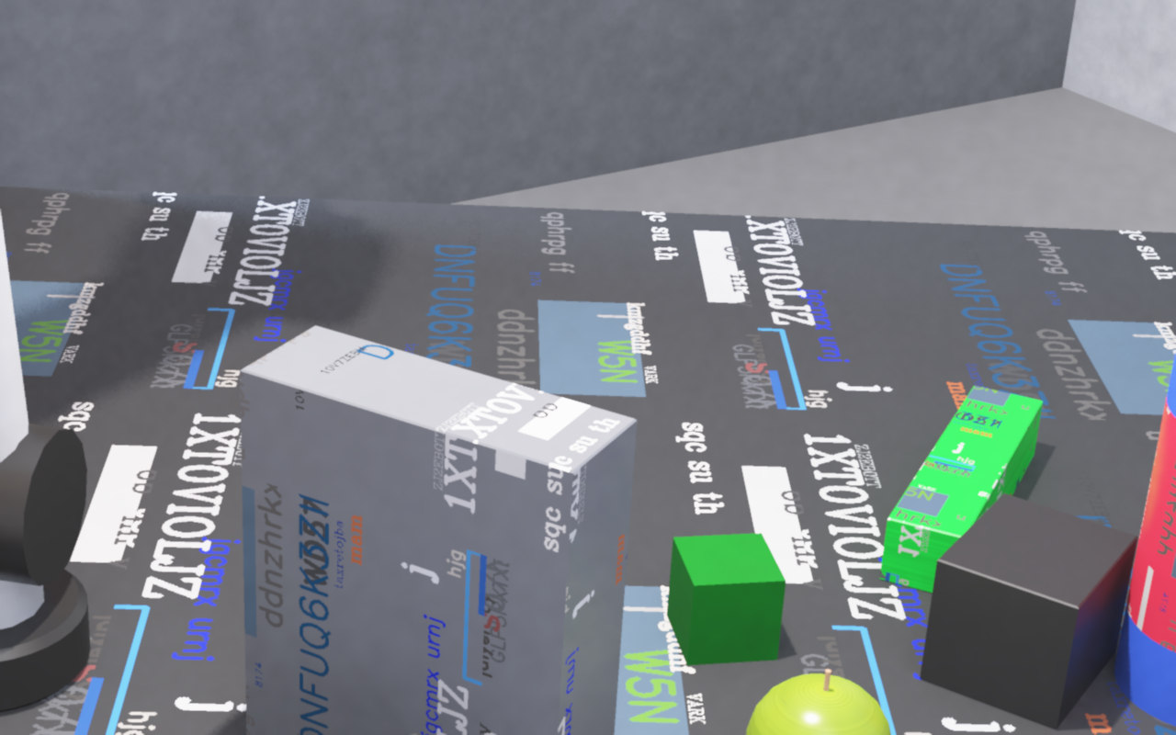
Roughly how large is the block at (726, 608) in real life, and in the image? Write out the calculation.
Physical size ~ 6.6 cm
Edge pixels: (723, 534), (729, 663)
Size in pixels = sqrt((729 - 723)**2 + (663 - 534)**2) = 129 px
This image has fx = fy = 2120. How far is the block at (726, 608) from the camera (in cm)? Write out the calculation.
Depth = focal length * physical size / size in pixels = 2120 * 6.6 / 129 = 108.5 cm
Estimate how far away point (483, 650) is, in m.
0.891
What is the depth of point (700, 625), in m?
1.058
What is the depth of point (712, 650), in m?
1.066
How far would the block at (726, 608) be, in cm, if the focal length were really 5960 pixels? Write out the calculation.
Depth = focal length * physical size / size in pixels = 5960 * 6.6 / 129 = 304.9 cm
